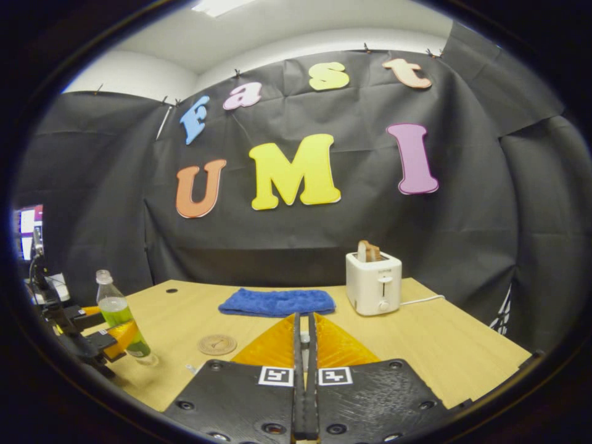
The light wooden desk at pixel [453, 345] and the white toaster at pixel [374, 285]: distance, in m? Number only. 0.249
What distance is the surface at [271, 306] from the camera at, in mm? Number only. 538
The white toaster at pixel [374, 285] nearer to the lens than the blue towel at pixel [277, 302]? Yes
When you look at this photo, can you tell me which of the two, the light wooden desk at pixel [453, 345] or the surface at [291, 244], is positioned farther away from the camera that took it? surface at [291, 244]
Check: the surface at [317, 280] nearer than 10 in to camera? No
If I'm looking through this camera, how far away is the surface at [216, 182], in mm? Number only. 839
